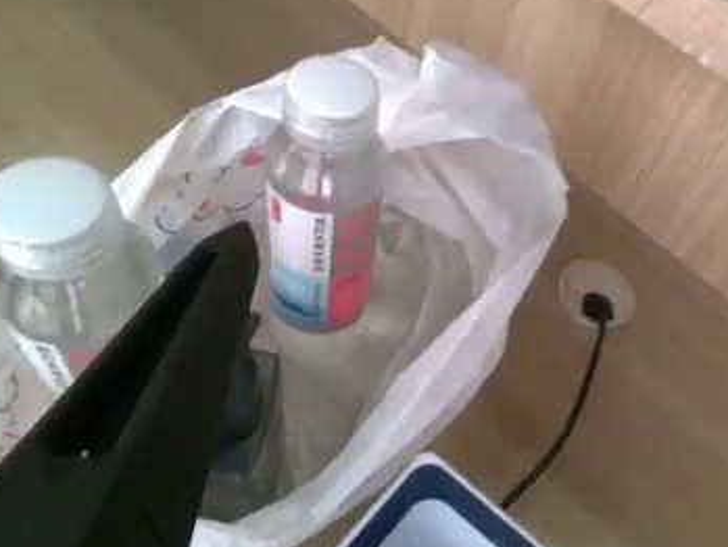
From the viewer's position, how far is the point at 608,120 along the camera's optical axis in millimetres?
463

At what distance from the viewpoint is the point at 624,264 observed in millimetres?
496

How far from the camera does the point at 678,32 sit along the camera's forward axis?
233 millimetres

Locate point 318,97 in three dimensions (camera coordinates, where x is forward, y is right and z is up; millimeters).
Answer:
(281, -17, 71)

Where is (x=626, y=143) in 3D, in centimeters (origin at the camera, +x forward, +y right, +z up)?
(46.2, 18.7, 9.3)

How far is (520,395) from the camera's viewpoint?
1.413ft

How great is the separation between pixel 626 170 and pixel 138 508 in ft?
1.51

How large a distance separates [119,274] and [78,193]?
36 mm

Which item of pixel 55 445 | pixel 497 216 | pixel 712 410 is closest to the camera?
pixel 55 445

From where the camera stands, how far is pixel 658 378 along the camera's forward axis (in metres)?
0.44

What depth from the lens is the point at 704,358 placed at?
0.45 metres

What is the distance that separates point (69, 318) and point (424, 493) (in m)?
0.17

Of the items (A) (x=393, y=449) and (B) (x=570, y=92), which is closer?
(A) (x=393, y=449)

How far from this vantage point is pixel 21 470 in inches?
3.09

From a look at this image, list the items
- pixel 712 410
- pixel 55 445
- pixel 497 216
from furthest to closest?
pixel 712 410 → pixel 497 216 → pixel 55 445

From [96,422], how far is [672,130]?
430mm

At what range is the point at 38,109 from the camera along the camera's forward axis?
0.52 m

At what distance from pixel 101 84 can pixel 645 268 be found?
43.0 centimetres

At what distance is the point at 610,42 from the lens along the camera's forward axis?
43.3cm

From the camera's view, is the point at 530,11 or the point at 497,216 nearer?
the point at 497,216

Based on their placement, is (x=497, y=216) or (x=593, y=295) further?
(x=593, y=295)

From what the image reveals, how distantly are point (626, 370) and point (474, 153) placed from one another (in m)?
0.21

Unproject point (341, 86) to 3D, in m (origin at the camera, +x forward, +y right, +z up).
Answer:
(0.285, -0.008, 0.077)
